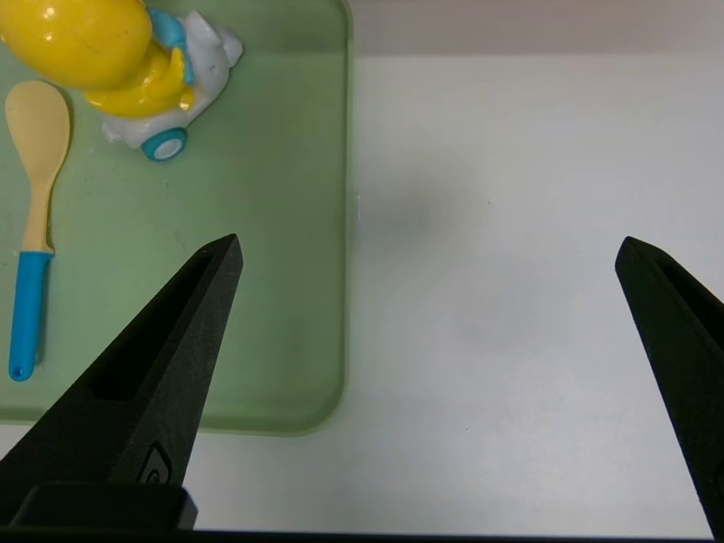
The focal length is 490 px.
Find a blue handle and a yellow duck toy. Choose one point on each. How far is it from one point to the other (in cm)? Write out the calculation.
Blue handle: at (30, 277), depth ≈ 29.1 cm
Yellow duck toy: at (81, 40), depth ≈ 19.5 cm
Gap in the image plane ≈ 13.2 cm
Depth gap = 29.1 - 19.5 = 9.6 cm
Straight-line distance = sqrt(gap in the image plane^2 + depth gap^2) = sqrt(13.2^2 + 9.6^2) = 16.3 cm
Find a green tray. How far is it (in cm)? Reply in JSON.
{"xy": [255, 182], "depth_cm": 29.6}
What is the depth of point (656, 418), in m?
0.274
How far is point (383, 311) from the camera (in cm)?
28.9
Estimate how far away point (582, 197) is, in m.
0.280
